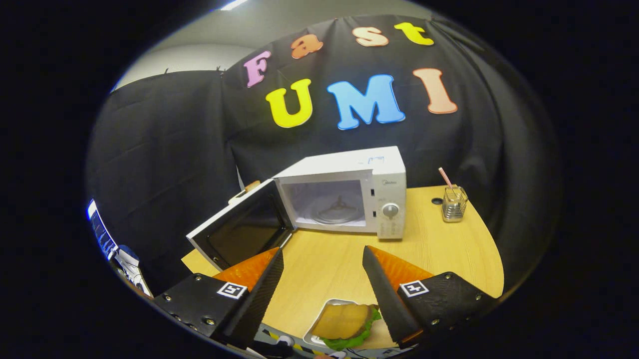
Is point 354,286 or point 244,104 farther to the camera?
point 244,104

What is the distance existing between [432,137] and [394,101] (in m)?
0.269

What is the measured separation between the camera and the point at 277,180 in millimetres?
512

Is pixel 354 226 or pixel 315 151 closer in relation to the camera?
pixel 354 226

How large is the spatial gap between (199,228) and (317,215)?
396 millimetres

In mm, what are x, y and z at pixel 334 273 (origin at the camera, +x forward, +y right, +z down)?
(369, 27, 264)

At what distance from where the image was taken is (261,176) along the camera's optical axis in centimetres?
115.0

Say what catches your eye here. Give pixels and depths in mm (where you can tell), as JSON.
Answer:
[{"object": "small wire holder", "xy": [454, 203]}, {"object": "food", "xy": [347, 324]}, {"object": "small white plate", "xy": [311, 337]}, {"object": "glass turntable", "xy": [337, 212]}, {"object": "white microwave", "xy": [349, 194]}, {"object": "wooden table", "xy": [329, 264], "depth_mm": 406}]

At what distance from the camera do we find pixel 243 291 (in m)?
0.063

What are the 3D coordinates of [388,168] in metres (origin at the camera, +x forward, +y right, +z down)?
(0.363, 0.151, -0.047)

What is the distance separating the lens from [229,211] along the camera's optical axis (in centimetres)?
34.4

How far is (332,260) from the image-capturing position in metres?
0.423

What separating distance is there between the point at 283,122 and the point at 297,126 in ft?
0.354

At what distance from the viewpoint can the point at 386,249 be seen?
0.413 m

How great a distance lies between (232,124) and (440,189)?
4.725 ft

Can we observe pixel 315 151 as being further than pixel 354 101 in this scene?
Yes

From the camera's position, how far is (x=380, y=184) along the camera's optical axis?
1.189ft

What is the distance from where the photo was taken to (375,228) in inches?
18.10
